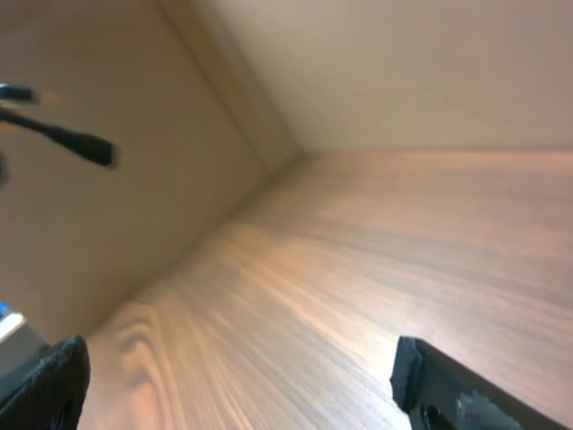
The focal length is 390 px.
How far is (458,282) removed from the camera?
0.453m

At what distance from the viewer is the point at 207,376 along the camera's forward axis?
54.2 centimetres

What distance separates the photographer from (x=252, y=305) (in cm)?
62.3

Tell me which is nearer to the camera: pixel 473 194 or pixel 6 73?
pixel 473 194

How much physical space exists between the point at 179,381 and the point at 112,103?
61.7 cm

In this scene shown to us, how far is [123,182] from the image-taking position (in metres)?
0.860

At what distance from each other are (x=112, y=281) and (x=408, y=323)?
2.284 feet

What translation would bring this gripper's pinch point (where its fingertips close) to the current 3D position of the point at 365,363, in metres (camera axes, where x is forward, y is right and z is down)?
(0.334, 0.095, 0.126)

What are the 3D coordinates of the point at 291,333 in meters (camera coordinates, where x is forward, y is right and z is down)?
(0.524, 0.006, 0.160)

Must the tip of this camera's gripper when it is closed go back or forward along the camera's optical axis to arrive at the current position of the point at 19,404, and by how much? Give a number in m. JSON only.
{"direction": "back", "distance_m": 0.033}

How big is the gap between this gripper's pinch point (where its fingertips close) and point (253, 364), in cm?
45.3

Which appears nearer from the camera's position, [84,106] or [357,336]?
[357,336]

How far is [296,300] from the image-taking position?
574 mm

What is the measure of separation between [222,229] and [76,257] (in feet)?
1.111

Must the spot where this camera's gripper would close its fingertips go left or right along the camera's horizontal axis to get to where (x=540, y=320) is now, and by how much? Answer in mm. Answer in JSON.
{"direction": "right", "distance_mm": 239}

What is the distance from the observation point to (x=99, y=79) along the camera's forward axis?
822mm

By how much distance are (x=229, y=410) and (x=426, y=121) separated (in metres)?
0.543

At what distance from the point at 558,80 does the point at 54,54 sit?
886 mm

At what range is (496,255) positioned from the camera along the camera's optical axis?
45.8 centimetres

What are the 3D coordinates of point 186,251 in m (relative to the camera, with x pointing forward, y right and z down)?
(0.949, -0.250, 0.091)

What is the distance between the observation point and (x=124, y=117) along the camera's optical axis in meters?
0.851

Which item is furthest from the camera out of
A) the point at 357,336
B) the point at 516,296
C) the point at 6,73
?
the point at 6,73

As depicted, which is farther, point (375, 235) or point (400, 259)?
point (375, 235)

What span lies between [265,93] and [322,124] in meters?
0.194

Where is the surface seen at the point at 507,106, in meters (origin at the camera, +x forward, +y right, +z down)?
(0.553, 0.298, -0.146)

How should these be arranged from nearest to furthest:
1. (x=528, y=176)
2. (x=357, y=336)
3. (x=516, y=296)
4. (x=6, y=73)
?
(x=516, y=296), (x=357, y=336), (x=528, y=176), (x=6, y=73)

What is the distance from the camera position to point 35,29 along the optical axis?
759mm
